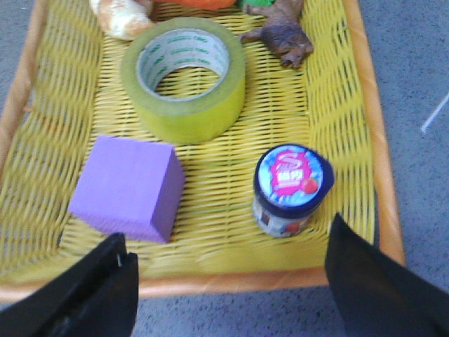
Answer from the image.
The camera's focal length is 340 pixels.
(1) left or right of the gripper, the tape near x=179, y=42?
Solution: left
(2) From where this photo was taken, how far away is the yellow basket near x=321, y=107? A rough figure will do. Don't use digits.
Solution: thirty-two centimetres
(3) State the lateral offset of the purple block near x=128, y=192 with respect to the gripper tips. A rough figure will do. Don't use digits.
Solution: seven centimetres left
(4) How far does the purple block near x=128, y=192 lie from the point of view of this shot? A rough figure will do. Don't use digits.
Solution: twenty-four centimetres
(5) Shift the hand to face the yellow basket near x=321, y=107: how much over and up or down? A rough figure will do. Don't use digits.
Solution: nine centimetres right; one centimetre up
